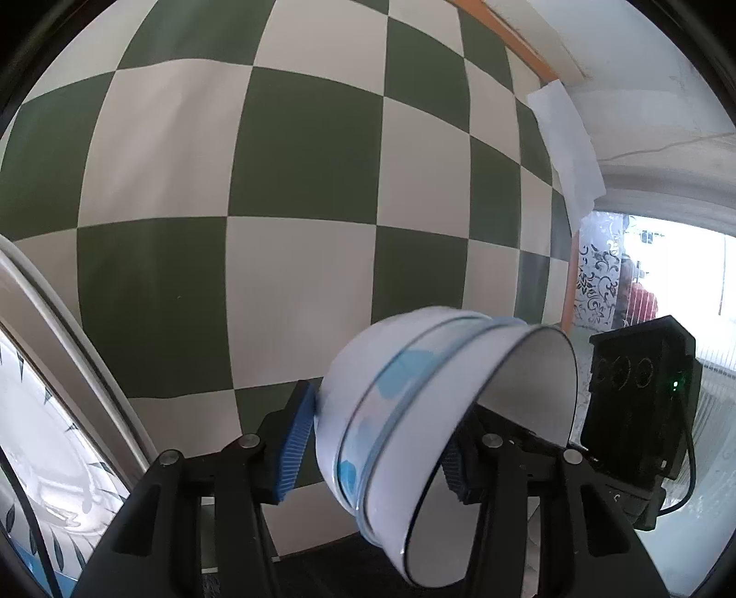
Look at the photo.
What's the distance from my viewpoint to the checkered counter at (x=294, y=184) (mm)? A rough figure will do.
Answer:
117 millimeters.
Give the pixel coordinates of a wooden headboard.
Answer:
This photo doesn't show any wooden headboard.
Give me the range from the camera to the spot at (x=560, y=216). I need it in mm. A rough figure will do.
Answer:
265 millimeters.
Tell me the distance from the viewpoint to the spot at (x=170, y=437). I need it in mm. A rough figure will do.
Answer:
106 millimeters.
